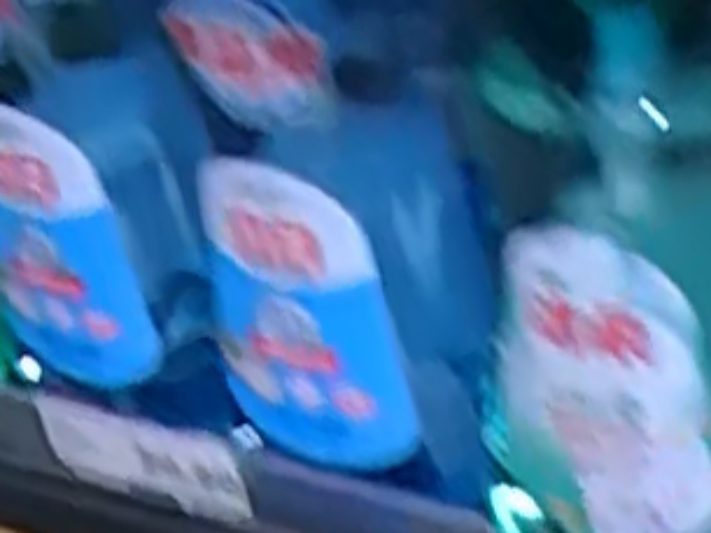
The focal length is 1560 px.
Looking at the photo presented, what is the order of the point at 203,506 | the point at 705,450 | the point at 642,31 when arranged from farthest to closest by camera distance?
the point at 203,506, the point at 705,450, the point at 642,31

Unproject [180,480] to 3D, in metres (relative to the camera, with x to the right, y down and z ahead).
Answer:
(-0.066, 0.081, 0.594)

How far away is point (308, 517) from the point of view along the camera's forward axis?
0.582 m

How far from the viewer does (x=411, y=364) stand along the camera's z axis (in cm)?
54.4

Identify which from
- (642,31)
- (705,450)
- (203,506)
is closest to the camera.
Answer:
(642,31)

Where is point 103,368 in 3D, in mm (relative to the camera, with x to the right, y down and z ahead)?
(-101, 42, 640)

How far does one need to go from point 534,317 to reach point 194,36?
0.452 ft

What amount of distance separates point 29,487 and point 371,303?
196 mm

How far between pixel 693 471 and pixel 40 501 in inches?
10.97

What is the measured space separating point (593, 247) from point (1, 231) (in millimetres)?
266

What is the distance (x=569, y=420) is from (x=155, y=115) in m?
0.239

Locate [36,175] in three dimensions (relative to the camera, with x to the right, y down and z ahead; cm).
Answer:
(-11.7, -3.3, 59.2)

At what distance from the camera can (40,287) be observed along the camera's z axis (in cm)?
61.7

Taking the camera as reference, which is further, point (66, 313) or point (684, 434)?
point (66, 313)

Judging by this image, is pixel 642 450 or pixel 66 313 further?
pixel 66 313

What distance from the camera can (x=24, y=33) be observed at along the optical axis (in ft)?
1.861

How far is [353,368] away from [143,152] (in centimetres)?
17.9

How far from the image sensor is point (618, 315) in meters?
0.456

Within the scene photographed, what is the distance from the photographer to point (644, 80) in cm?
44.1

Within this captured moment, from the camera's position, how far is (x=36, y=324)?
63.2cm

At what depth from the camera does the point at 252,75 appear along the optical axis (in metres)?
0.491

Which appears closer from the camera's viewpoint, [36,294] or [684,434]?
[684,434]

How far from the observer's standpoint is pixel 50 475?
2.071 feet
